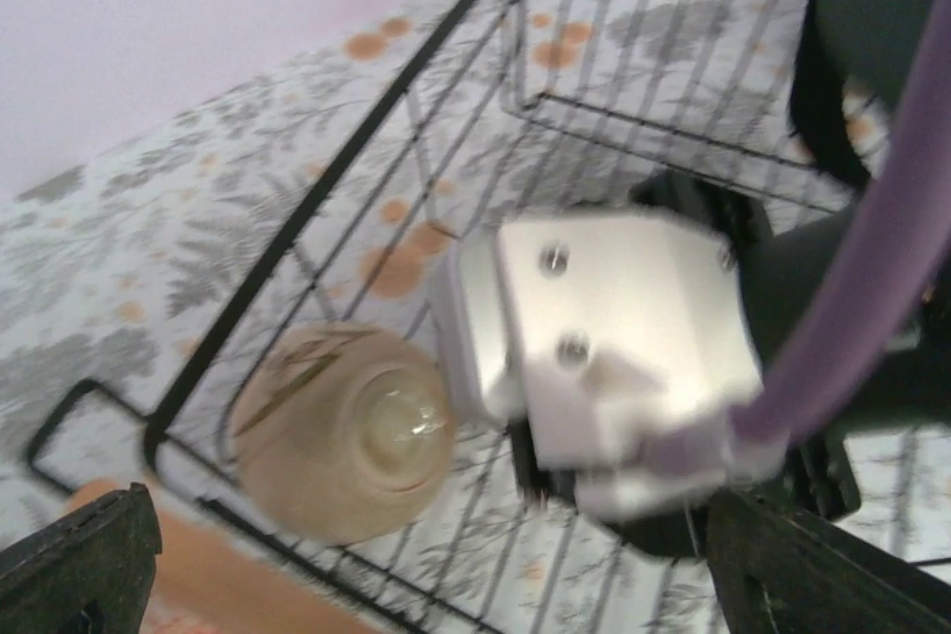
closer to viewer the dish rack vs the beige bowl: The beige bowl.
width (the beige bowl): 4.1 in.
